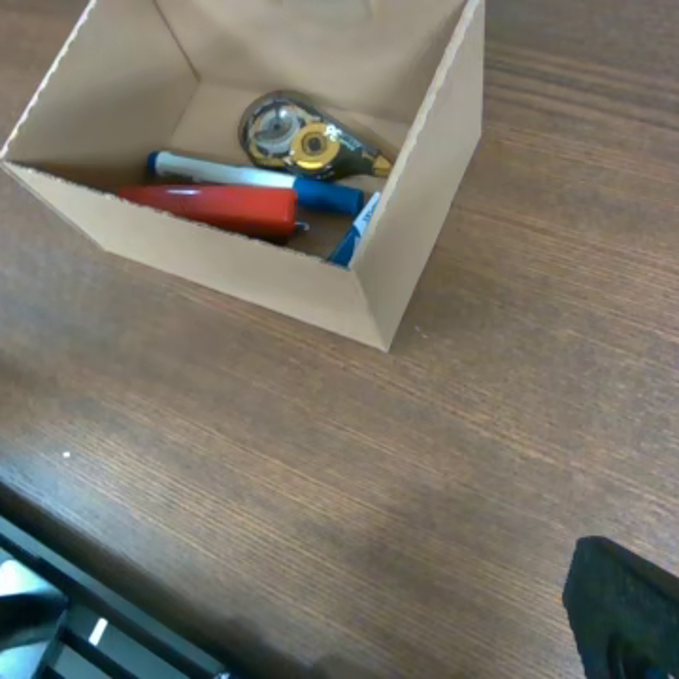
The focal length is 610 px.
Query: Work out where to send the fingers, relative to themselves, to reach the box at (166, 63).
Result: Left 6.9 cm, up 6.9 cm and forward 33.1 cm.
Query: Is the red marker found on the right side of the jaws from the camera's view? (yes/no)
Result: No.
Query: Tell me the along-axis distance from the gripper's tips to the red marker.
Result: About 25.1 cm.
